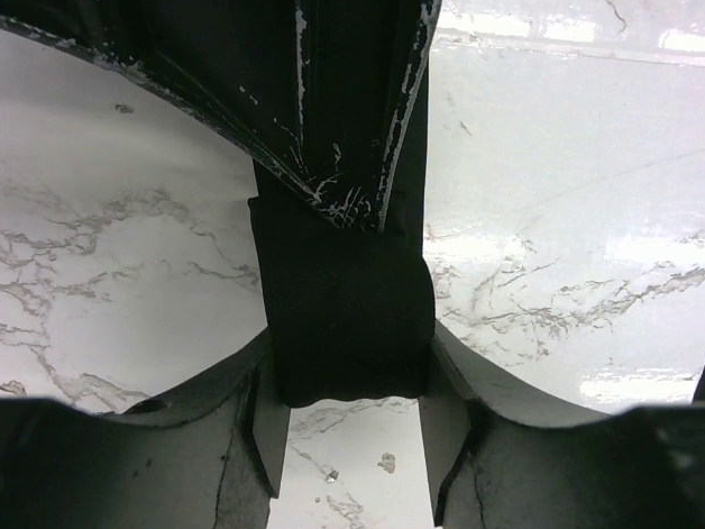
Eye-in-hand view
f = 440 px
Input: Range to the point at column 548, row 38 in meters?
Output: 0.144 m
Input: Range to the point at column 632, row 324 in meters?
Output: 0.182 m
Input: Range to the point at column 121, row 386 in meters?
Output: 0.169 m
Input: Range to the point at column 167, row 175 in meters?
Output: 0.147 m
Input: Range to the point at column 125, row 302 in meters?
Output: 0.159 m
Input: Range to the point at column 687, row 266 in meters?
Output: 0.176 m
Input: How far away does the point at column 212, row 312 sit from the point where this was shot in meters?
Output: 0.163 m
